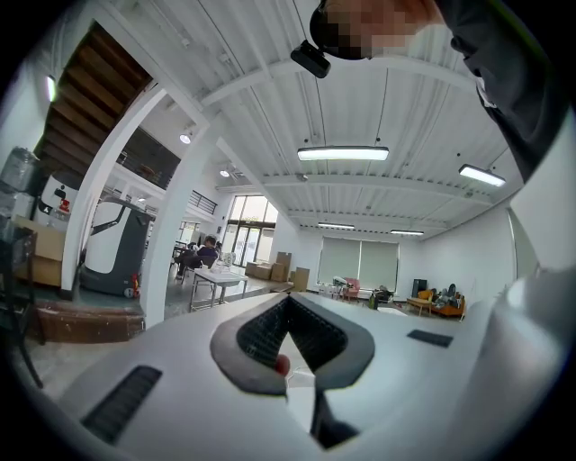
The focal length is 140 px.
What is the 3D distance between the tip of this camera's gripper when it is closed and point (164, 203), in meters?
1.704

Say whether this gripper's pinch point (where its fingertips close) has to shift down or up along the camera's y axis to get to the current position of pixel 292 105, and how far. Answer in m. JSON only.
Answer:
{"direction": "up", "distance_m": 1.509}

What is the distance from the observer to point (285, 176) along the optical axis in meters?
2.695

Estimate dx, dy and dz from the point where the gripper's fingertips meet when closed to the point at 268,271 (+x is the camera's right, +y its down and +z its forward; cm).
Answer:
(-74.0, 168.9, 502.7)

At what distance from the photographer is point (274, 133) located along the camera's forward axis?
1.764 m

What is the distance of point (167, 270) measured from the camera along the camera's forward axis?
110.3 cm

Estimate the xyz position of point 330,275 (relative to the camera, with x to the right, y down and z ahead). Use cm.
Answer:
(173.9, 192.6, 512.1)

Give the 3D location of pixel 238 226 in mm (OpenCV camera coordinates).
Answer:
(-2177, -30, 5900)

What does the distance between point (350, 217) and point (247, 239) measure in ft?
13.847

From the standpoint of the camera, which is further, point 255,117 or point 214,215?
point 214,215

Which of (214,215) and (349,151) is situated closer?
(349,151)

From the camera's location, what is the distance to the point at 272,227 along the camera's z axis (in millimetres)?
5565

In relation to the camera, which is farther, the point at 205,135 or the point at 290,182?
the point at 290,182

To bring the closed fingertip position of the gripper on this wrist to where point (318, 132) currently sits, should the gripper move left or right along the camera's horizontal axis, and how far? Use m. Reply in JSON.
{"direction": "right", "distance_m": 0.418}

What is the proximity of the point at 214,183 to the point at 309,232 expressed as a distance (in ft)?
16.751

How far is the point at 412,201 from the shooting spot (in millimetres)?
2534

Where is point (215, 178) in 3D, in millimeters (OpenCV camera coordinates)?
(-3566, -2410, 6076)

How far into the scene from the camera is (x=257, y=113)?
1.461 metres

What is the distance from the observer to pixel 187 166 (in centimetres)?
123.5

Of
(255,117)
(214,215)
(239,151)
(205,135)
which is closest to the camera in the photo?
(205,135)

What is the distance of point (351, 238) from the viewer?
5183 millimetres

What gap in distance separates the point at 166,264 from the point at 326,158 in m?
2.244

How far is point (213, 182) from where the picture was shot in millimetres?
6007

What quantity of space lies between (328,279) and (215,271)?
4509mm

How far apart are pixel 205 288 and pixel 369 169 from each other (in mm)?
3702

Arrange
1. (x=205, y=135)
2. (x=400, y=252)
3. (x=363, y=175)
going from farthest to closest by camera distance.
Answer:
(x=400, y=252) → (x=363, y=175) → (x=205, y=135)

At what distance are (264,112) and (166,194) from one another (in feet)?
5.105
